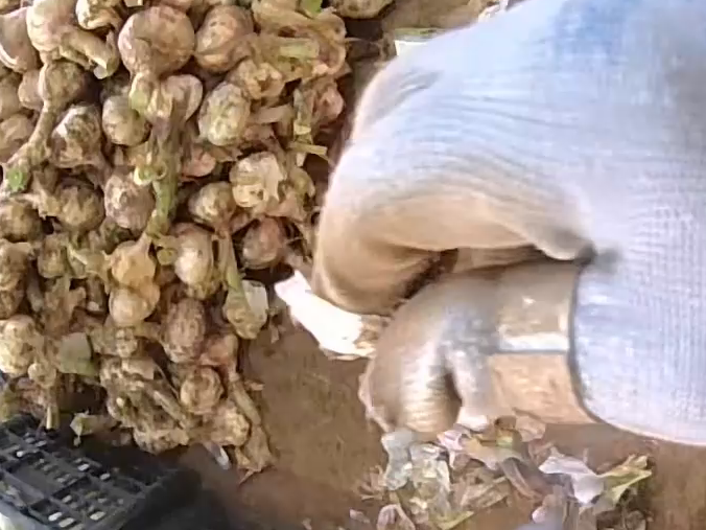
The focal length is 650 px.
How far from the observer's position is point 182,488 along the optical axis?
2.311 ft

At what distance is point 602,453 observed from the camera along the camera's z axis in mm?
540

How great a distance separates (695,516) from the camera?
1.696ft

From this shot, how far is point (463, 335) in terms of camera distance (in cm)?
9.4
